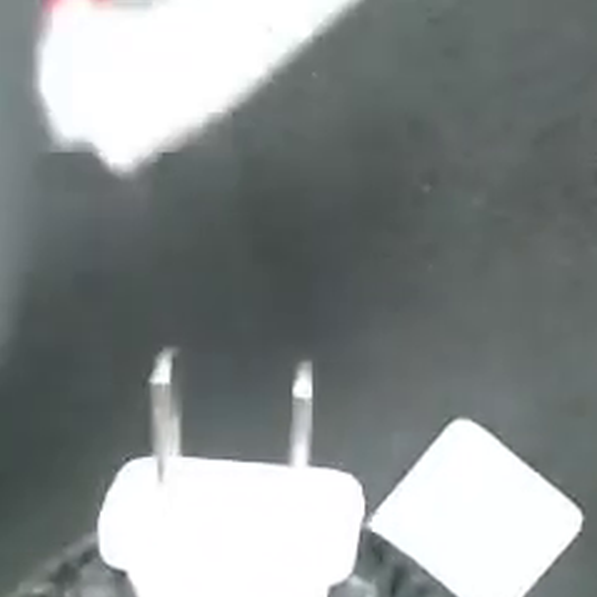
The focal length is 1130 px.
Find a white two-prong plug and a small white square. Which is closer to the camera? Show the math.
White two-prong plug: pixel (231, 563), depth ≈ 12.3 cm
Small white square: pixel (475, 515), depth ≈ 24.0 cm
Depths: 12.3 < 24.0
Answer: white two-prong plug
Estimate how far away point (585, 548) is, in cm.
24.3
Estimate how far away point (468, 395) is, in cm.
23.5
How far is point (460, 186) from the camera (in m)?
0.226
